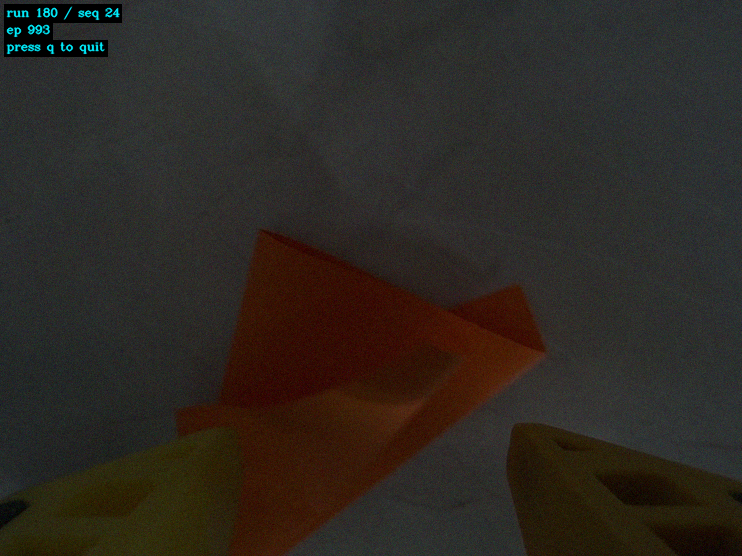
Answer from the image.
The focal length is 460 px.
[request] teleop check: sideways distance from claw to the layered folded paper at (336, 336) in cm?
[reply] left by 1.0
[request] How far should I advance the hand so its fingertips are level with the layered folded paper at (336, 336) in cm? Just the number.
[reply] 3.8
